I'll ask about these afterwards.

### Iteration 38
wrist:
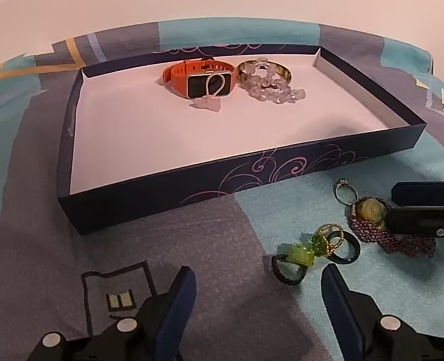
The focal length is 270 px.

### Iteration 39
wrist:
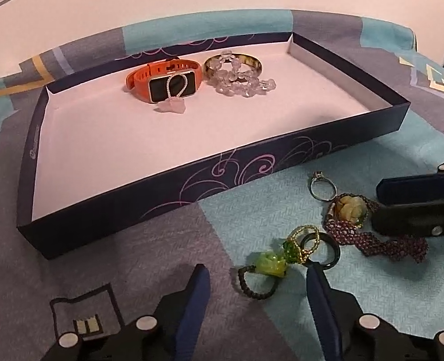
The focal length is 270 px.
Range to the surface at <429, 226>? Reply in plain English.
The depth is 10.5 cm.
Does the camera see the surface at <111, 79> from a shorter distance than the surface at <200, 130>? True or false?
false
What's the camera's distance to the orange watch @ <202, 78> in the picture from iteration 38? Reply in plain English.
Its depth is about 23.4 cm.
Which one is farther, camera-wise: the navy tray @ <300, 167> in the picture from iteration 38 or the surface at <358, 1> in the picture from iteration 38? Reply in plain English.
The surface at <358, 1> in the picture from iteration 38 is deeper.
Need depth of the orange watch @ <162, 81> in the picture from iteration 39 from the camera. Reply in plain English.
It's 22.0 cm away.
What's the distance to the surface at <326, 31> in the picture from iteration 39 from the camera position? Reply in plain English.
40.0 cm.
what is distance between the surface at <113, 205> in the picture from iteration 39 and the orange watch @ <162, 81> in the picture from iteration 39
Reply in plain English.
Approximately 13.1 cm.
